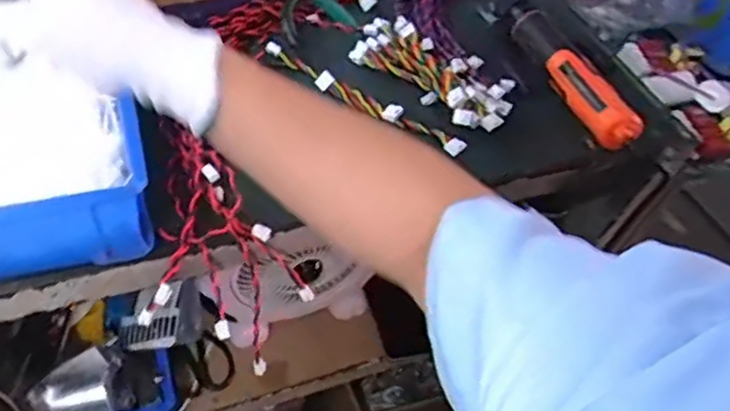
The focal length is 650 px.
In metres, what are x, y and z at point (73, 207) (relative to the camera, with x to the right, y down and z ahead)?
(-0.203, 0.001, 0.431)

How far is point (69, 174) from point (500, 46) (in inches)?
19.17

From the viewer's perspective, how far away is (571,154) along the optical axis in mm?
698

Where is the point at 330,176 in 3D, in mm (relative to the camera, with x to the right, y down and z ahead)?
(-21, -16, 380)

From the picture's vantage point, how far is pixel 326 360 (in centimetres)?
89.0

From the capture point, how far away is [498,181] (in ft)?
2.212

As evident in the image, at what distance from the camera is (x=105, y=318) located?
818 millimetres

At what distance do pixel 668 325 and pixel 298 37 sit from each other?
55.1cm

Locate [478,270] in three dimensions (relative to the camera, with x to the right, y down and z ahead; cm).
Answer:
(5.4, 3.1, 32.1)

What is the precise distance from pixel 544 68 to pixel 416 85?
150mm

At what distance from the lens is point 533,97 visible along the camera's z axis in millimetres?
736

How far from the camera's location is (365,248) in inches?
16.10

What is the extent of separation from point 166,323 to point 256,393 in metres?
0.157

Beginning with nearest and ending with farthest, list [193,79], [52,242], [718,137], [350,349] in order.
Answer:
[193,79], [52,242], [718,137], [350,349]

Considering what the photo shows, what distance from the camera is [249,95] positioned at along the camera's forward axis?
0.354 m

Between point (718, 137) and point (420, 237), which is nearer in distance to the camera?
point (420, 237)

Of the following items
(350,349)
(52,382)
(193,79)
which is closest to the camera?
(193,79)

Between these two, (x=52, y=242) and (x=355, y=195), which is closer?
(x=355, y=195)

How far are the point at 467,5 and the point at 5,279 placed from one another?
59.9 centimetres

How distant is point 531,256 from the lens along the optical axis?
12.15 inches

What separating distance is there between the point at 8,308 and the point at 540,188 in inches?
19.77

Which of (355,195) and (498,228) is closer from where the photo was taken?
(498,228)

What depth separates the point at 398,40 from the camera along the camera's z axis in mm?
722
